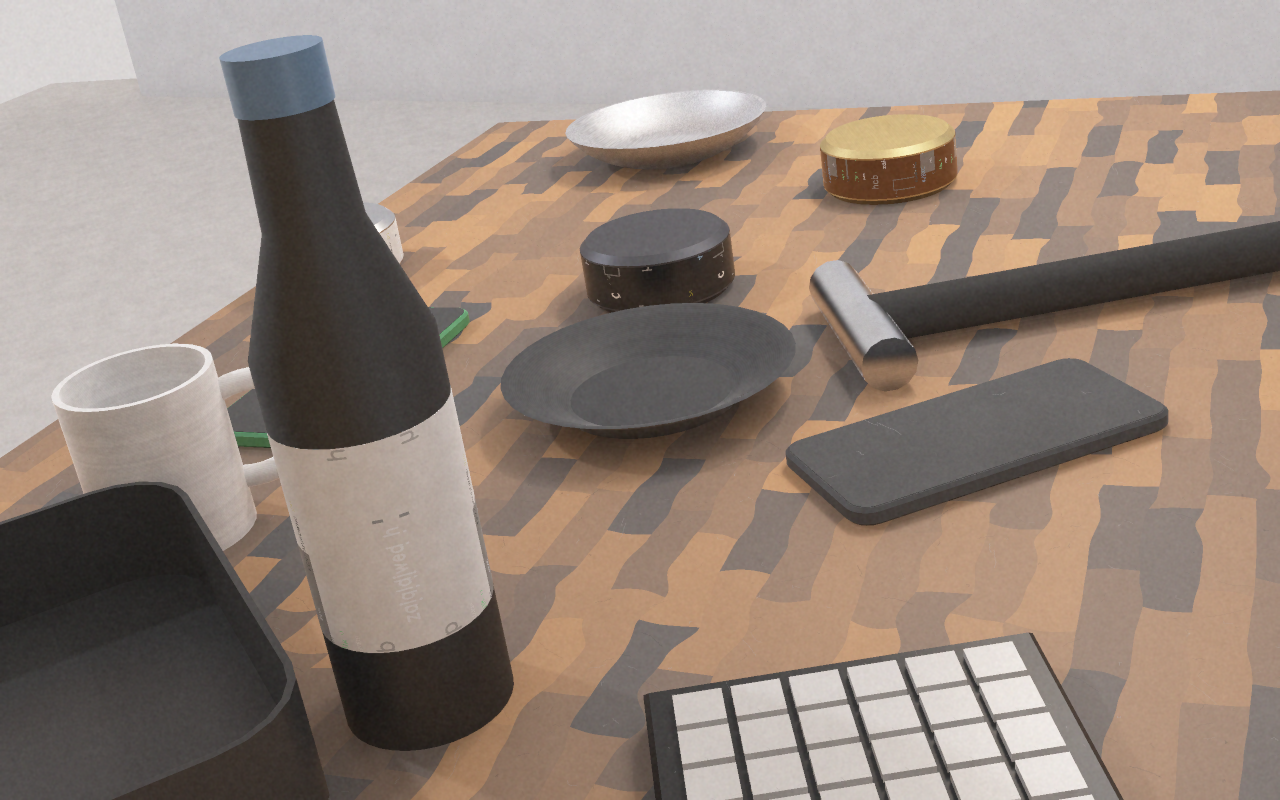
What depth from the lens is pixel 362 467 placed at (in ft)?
1.53

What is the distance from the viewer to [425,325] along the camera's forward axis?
1.548ft

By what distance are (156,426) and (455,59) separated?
15.185 ft

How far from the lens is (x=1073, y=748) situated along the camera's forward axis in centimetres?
44.4

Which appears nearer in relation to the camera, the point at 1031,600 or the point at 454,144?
the point at 1031,600

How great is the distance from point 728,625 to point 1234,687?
0.563 ft

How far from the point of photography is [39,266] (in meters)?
4.11

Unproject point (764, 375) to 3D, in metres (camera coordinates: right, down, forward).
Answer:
(0.058, -0.011, 0.707)

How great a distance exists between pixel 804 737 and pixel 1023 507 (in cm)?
17.7

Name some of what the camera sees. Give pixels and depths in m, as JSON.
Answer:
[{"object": "bowl", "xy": [667, 127], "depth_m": 1.152}, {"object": "phone", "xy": [972, 439], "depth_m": 0.635}]

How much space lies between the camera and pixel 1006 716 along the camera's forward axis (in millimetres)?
459

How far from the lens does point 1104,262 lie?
747 millimetres

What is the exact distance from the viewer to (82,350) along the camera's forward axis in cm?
346.4

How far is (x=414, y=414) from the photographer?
46.8 cm

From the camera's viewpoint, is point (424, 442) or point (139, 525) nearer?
point (424, 442)

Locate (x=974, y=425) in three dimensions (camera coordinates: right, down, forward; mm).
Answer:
(142, 11, 646)

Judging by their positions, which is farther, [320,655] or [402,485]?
[320,655]

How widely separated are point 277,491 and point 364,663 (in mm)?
223
